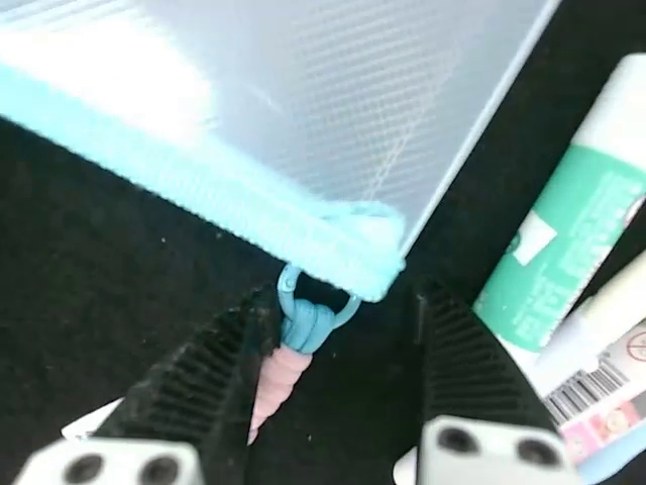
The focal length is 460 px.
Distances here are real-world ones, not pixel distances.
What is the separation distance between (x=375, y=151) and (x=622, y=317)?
0.261 feet

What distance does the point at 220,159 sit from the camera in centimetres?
11.6

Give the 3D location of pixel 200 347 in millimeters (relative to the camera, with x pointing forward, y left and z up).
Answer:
(101, 26, -24)

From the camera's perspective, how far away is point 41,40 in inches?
4.17

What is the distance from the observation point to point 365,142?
0.117 meters

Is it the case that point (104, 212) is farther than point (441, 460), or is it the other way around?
point (104, 212)

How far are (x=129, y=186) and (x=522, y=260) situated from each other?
9.9 cm

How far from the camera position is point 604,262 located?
0.130m

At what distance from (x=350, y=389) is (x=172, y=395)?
0.064 metres

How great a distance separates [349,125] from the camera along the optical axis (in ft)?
0.380

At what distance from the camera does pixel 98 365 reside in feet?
0.431

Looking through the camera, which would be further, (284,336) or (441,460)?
(284,336)

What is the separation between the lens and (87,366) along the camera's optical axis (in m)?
0.131

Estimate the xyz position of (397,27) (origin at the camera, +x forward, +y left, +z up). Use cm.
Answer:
(11.0, -1.9, 5.0)

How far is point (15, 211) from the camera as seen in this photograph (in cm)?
11.8

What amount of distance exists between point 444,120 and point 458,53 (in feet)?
0.053

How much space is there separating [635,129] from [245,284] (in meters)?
0.099

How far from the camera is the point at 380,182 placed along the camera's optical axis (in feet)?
0.393

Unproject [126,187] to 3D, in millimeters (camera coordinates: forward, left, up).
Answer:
(116, 48, 13)

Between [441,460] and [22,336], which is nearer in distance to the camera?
[441,460]

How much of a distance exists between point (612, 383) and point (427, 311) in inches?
2.32
